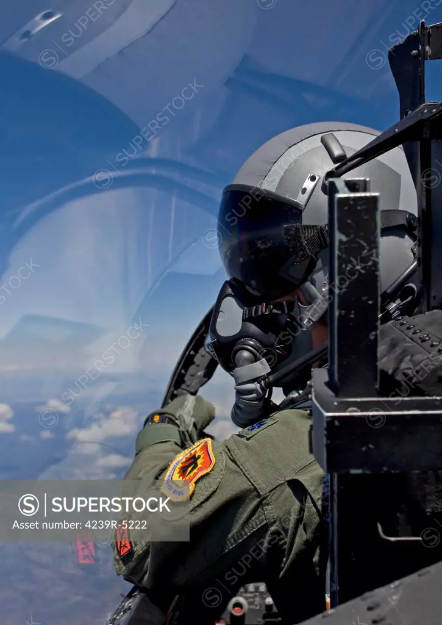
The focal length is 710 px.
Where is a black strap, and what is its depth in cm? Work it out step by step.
Position in the image: (319, 234)
Opposite edges: (286, 243), (416, 217)
Size in pixels = sqrt((416 - 286)^2 + (243 - 217)^2) = 133 px
Actual size: about 19.2 cm
Depth = focal length * actual size / size in pixels = 710 * 19.2 / 133 = 102.5 cm
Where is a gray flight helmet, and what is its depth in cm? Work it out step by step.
Position in the image: (308, 195)
Opposite edges: (249, 289), (380, 133)
Size in pixels = sqrt((380 - 249)^2 + (289 - 133)^2) = 204 px
Actual size: about 30.8 cm
Depth = focal length * actual size / size in pixels = 710 * 30.8 / 204 = 107.2 cm
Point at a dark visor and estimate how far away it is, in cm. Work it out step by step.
Position in the image: (264, 240)
Opposite edges: (234, 184), (290, 292)
Size in pixels = sqrt((290 - 234)^2 + (292 - 184)^2) = 122 px
Actual size: about 18.6 cm
Depth = focal length * actual size / size in pixels = 710 * 18.6 / 122 = 108.2 cm
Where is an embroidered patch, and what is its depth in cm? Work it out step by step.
Position in the image: (188, 470)
Opposite edges: (167, 495), (211, 439)
Size in pixels = sqrt((211 - 167)^2 + (495 - 439)^2) = 71 px
Actual size: about 8.4 cm
Depth = focal length * actual size / size in pixels = 710 * 8.4 / 71 = 84.0 cm
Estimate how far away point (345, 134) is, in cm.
109.8
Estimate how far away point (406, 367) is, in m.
0.59
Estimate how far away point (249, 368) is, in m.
1.16
